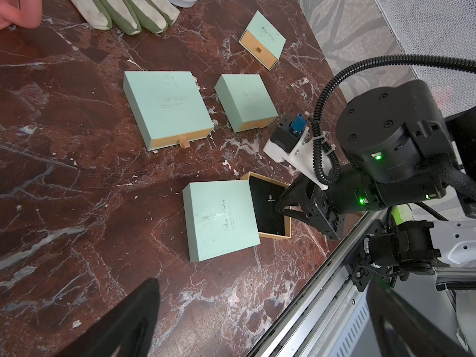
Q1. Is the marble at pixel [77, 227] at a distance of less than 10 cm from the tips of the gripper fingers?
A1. Nope

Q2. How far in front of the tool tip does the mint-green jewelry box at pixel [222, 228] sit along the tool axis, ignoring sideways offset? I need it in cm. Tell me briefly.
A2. 15.1 cm.

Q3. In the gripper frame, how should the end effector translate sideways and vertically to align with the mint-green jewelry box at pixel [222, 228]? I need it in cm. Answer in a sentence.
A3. It's 5.4 cm to the left and 10.0 cm down in the gripper's frame.

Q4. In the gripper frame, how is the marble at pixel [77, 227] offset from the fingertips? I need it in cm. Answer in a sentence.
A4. Go 19.8 cm to the left, 6.3 cm down and 11.0 cm forward.

